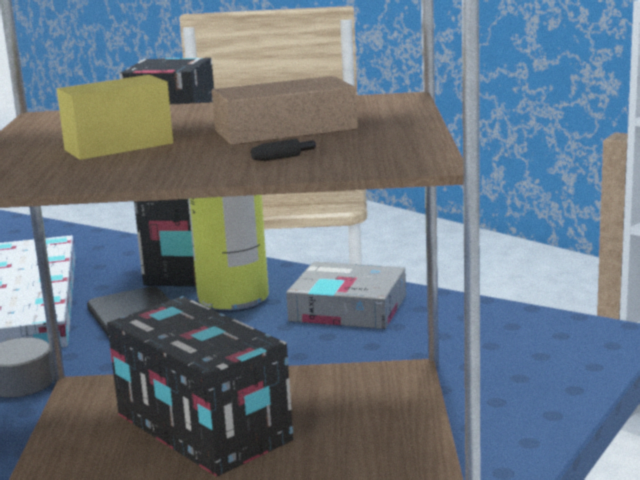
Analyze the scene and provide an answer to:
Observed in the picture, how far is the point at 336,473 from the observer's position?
70.5 centimetres

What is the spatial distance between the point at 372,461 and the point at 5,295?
0.427 metres

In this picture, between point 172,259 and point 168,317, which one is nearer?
point 168,317

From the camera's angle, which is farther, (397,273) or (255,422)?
(397,273)

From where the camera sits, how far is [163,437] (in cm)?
75.0

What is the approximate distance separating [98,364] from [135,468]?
0.186 metres

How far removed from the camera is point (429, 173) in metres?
0.584

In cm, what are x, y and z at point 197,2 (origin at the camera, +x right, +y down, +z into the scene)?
(-49.8, -96.5, 439.9)

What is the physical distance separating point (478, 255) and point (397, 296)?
0.378 meters

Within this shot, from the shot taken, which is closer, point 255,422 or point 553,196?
point 255,422

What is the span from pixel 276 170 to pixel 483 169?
2.995 m

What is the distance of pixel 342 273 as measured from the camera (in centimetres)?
98.1

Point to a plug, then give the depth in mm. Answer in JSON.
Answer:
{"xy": [281, 149], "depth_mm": 622}

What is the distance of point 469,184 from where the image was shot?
0.575 metres

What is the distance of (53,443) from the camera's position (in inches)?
29.95

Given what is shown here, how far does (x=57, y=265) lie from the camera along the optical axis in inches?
41.39

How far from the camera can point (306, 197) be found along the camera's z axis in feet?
8.108

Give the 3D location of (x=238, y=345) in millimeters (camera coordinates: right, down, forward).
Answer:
(-54, 70, 721)
